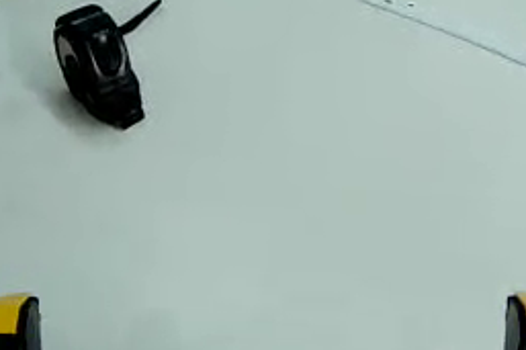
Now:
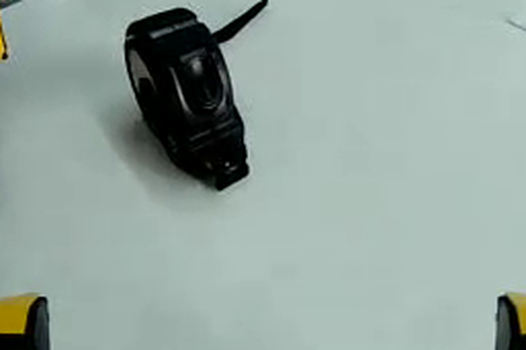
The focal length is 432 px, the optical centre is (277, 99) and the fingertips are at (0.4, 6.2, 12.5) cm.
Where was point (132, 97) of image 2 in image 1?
[59, 70]
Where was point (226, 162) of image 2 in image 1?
[128, 109]
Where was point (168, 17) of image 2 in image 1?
[84, 11]
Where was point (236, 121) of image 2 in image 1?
[133, 80]
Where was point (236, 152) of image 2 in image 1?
[134, 101]
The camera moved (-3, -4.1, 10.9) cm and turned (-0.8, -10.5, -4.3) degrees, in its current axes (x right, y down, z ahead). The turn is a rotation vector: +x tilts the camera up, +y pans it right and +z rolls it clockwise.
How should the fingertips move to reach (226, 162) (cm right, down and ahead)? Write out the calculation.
Match in image 1: (128, 109)
Lens distortion: small
Corrected for the turn = (128, 109) rotated by (0.8, 10.5, 4.3) degrees = (212, 95)
Parallax in y = 95 - 162 = -67 px
Pixels from centre = 95 - 99 = -4 px
Depth = (focal length * move down - pixels from centre * move ahead) / parallax = (432 * (-4.1) - (-4) * 10.9) / (-67) = (-1771.2 - (-43.6)) / (-67) = -1727.6 / (-67) = 25.8 cm
Right of the camera = (x - centre x) * depth / focal length = (226 - 277) * 25.8 / 432 = -3.0 cm
Down from the camera = (y - centre y) * depth / focal length = (162 - 99) * 25.8 / 432 = 3.8 cm
From the fingertips = (right, down, depth) - fingertips = (-3.0, 3.8, 25.8) - (0.4, 6.2, 12.5) = (-3.4, -2.4, 13.3) cm
Is that point where the fingertips would close? no
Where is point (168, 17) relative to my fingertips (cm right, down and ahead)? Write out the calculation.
Match in image 1: (84, 11)
Lens distortion: too large to triangulate
Depth ~ 25.7 cm
Right of the camera ~ -6.7 cm
Down from the camera ~ -5.1 cm
From the fingertips = (right, down, depth) - fingertips = (-6.7, -5.1, 25.7) - (0.4, 6.2, 12.5) = (-7.1, -11.3, 13.2) cm
Is that point where the fingertips would close? no
